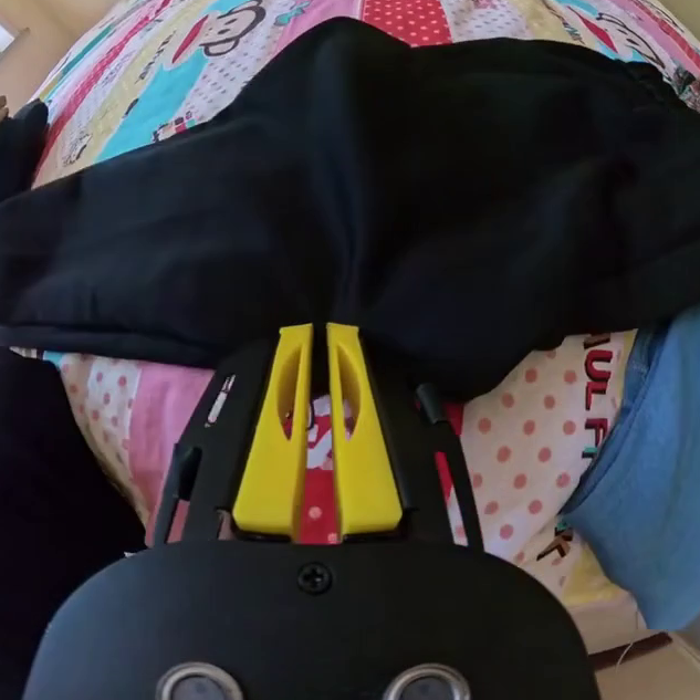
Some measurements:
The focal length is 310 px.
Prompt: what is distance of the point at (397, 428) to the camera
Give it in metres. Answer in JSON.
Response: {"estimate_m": 0.082}

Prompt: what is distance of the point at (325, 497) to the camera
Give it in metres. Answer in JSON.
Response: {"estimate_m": 0.154}

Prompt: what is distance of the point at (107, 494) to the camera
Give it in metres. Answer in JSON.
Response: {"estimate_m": 0.179}

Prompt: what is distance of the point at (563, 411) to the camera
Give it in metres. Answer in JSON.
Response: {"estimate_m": 0.149}

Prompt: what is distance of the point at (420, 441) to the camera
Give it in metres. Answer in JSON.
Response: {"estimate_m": 0.079}

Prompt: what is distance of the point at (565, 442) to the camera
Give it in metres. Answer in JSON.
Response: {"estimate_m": 0.145}

